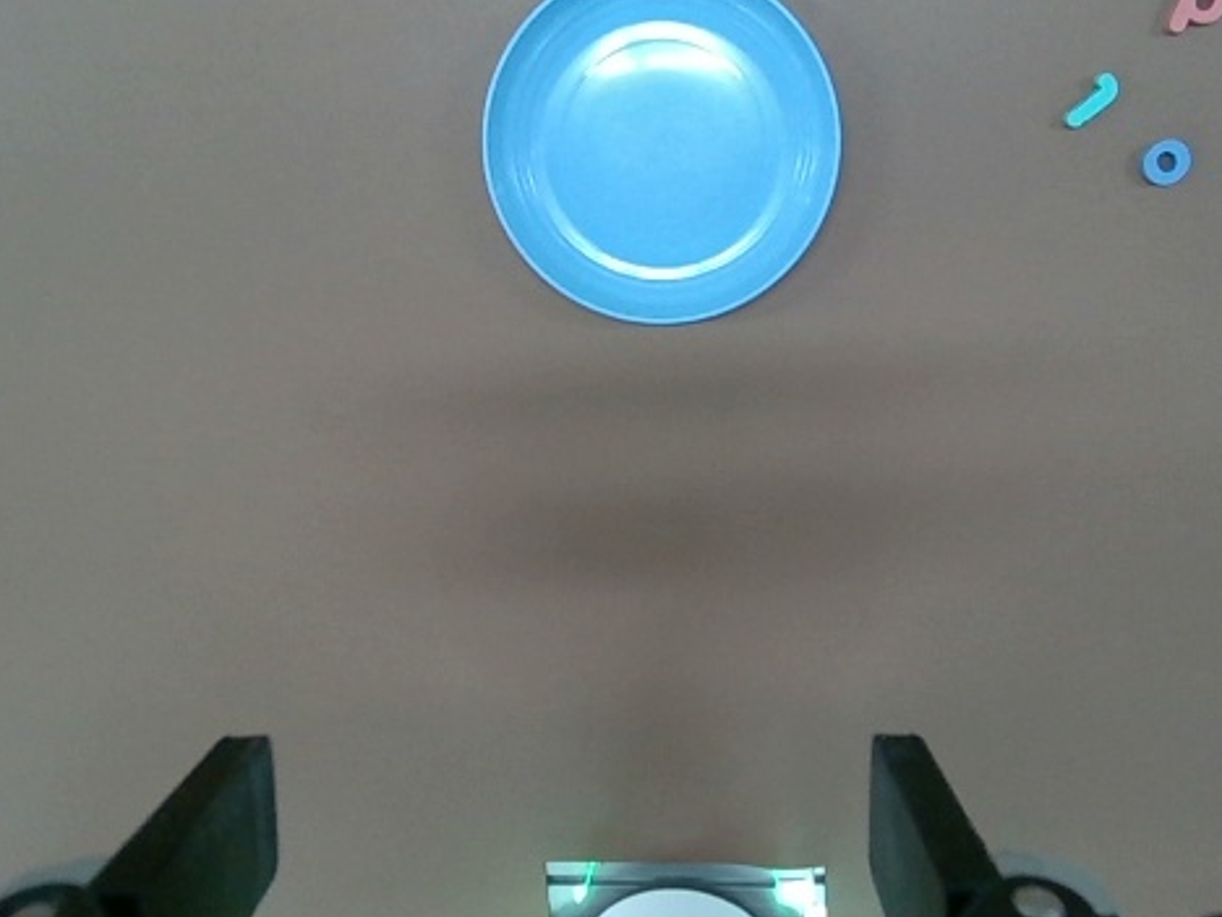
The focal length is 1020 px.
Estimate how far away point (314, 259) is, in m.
0.612
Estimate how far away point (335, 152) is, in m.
0.594
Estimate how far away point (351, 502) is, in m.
0.650
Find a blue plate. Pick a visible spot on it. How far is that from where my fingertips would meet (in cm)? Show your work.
Where the fingertips would meet: pixel (576, 757), depth: about 16.4 cm
Blue plate: pixel (664, 116), depth: about 57.1 cm
Forward = object depth - fingertip depth = 57.1 - 16.4 = 40.7 cm
Right of the fingertips: about 2.4 cm
Down from the fingertips: about -20.8 cm
Distance = sqrt(forward^2 + right^2 + down^2) = sqrt(40.7^2 + 2.4^2 + (-20.8)^2) = 45.8 cm
